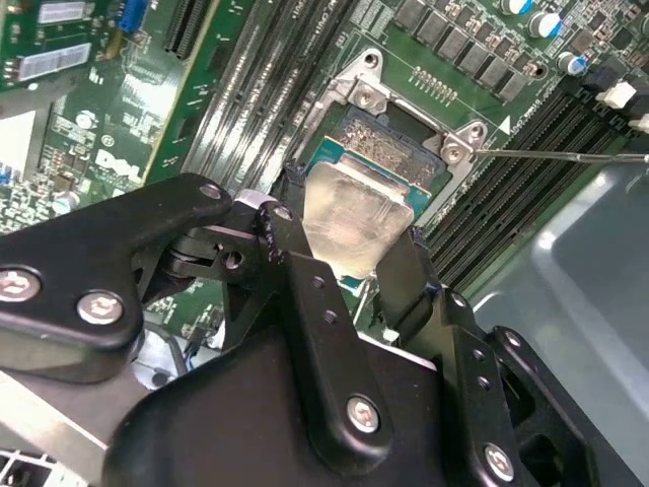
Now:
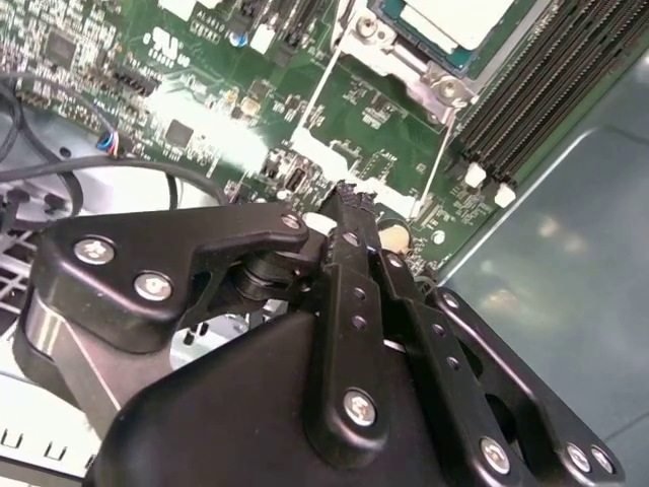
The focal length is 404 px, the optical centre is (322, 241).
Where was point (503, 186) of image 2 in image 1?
hidden
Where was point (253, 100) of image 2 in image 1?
hidden
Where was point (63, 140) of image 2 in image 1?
hidden
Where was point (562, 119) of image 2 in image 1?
[471, 280]
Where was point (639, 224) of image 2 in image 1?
hidden
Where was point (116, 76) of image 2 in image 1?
hidden
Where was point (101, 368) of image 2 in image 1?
on the gripper
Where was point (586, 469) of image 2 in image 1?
out of view
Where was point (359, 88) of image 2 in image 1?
hidden
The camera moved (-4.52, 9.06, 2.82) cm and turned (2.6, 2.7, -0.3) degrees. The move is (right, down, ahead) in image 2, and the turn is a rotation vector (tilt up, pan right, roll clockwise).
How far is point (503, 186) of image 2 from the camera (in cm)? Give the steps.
Same point in image 1: hidden, so can't triangulate
Estimated depth ~ 19.8 cm
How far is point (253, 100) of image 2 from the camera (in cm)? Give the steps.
Same point in image 1: hidden, so can't triangulate
Estimated depth ~ 18.5 cm
